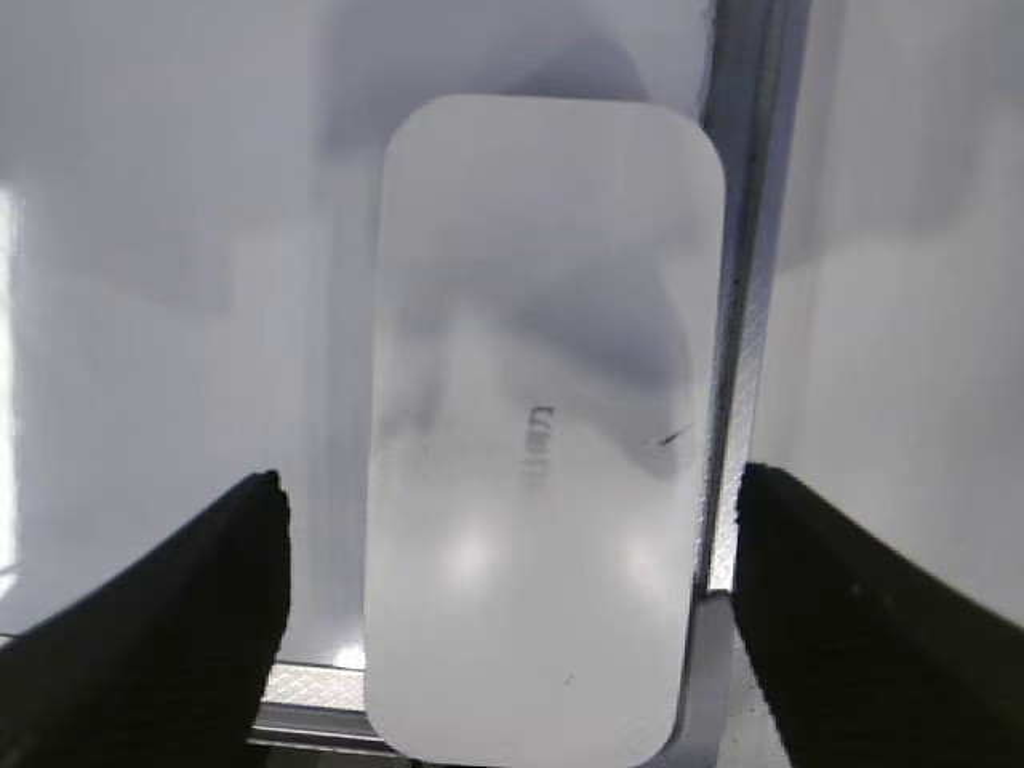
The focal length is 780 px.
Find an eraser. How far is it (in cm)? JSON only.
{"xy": [546, 368], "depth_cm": 14.1}
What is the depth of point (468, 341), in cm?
14.2
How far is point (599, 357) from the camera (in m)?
0.141
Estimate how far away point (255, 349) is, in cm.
17.6
